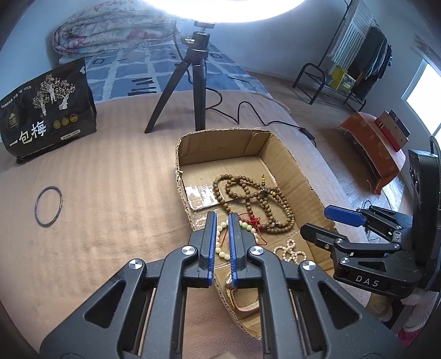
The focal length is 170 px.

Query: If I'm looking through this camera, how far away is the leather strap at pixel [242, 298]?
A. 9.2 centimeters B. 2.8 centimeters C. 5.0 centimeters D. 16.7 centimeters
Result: D. 16.7 centimeters
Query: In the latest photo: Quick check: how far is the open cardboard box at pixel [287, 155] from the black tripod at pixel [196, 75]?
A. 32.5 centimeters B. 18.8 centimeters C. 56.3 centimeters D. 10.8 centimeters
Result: B. 18.8 centimeters
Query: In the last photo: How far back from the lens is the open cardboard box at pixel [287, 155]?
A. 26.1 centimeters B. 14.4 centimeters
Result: A. 26.1 centimeters
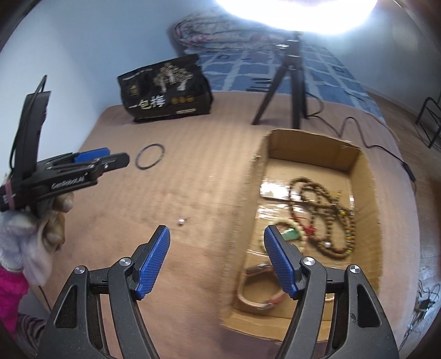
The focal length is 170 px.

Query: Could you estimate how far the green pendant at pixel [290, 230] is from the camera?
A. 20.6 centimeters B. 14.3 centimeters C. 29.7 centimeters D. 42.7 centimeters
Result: A. 20.6 centimeters
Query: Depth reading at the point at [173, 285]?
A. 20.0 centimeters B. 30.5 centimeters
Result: A. 20.0 centimeters
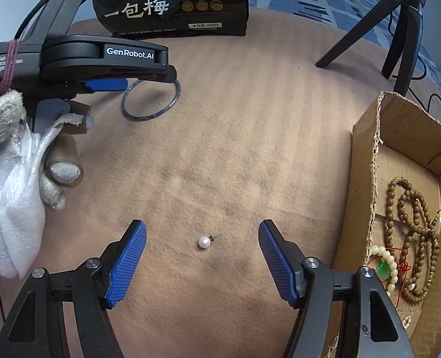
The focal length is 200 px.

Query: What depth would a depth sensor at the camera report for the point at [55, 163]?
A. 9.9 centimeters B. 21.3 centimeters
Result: A. 9.9 centimeters
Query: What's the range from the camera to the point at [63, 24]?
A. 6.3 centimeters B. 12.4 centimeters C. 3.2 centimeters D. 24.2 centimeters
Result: A. 6.3 centimeters
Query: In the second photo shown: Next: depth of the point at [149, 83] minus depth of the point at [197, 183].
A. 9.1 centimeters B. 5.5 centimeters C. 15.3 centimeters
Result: B. 5.5 centimeters
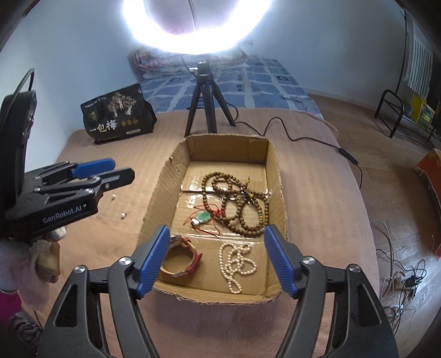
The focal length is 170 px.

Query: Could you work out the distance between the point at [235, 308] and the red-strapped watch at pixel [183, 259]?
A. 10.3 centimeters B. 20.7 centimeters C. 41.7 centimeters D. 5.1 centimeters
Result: A. 10.3 centimeters
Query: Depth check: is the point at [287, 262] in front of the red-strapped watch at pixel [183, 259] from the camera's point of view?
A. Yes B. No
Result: A. Yes
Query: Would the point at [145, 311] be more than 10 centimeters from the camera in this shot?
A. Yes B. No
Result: A. Yes
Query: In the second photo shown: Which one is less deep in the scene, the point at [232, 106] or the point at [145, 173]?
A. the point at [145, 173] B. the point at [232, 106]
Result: A. the point at [145, 173]
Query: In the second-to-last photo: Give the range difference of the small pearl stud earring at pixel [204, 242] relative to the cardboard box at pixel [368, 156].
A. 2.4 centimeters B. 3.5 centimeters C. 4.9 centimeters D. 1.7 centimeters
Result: B. 3.5 centimeters
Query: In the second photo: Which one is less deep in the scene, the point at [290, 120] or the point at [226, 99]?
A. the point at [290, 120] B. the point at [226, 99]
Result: A. the point at [290, 120]
